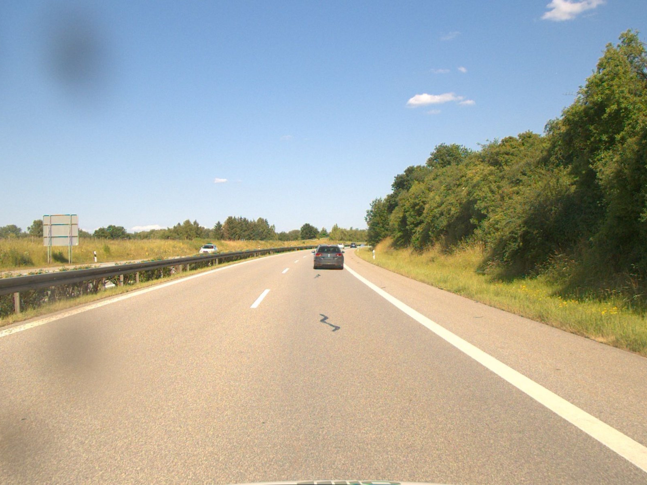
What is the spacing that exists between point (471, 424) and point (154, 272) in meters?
22.1

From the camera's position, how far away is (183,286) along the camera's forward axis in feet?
73.4

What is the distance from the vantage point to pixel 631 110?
1929 cm

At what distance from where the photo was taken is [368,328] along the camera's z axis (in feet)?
39.2

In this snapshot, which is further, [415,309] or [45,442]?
[415,309]

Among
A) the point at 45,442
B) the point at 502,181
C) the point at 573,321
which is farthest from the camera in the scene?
the point at 502,181

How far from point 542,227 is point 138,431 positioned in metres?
22.2

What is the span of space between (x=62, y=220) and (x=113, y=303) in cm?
4305

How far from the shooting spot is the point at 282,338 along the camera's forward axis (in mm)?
10439

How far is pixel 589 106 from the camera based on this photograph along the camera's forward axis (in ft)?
69.4

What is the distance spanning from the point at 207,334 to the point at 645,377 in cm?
653

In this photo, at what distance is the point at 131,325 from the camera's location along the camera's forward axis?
38.7ft

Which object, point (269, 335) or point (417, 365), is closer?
point (417, 365)

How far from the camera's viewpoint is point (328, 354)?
915 centimetres

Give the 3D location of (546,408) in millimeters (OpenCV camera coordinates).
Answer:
(2114, 1504, 6225)

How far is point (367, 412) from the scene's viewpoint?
6.01m

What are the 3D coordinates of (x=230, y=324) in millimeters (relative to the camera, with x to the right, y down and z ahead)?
(-1737, 1463, 12141)

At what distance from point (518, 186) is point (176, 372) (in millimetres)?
28397

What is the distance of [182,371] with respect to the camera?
25.4 feet

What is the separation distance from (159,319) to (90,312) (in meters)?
2.17

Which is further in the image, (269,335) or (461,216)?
(461,216)

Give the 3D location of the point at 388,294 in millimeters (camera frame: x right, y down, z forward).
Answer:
(1966, 1499, 19680)

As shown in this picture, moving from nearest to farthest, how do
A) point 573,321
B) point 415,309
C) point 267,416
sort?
point 267,416 → point 573,321 → point 415,309
